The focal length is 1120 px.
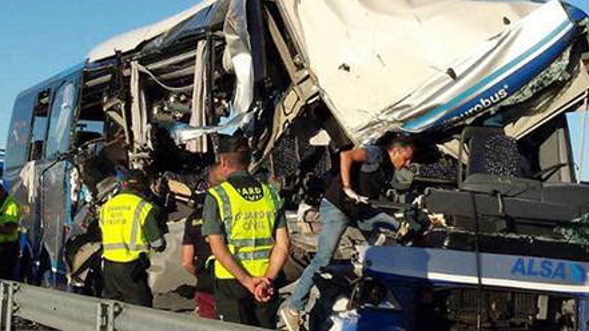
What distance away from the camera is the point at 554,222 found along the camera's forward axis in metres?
7.60

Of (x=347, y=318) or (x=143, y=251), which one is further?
(x=143, y=251)

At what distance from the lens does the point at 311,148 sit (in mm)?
9523

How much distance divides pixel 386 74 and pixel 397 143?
54 cm

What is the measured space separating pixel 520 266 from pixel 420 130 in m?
1.35

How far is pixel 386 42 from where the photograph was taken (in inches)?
326

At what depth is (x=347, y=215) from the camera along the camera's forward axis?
7792 mm

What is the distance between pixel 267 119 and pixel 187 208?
1.95 meters

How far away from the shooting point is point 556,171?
8621mm

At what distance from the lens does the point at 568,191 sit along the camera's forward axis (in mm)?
7875

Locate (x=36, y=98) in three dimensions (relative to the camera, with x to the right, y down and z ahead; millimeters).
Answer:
(-3226, -844, 14003)

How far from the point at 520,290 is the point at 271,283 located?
1.71 m

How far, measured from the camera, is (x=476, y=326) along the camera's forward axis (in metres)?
7.30

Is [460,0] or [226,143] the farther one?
[460,0]

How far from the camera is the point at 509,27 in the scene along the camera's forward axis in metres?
8.00

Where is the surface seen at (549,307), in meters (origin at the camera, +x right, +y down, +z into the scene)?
(1.71, 0.95, 7.53)

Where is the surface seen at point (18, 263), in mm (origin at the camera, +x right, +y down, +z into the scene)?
(-3270, 1161, 13196)

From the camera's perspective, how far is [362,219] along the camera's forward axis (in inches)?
311

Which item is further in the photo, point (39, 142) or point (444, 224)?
point (39, 142)

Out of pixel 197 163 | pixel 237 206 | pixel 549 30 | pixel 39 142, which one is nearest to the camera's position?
pixel 237 206

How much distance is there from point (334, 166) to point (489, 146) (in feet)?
4.96

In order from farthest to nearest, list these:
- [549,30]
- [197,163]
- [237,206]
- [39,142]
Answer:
[39,142]
[197,163]
[549,30]
[237,206]

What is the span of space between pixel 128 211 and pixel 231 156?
2.25 meters
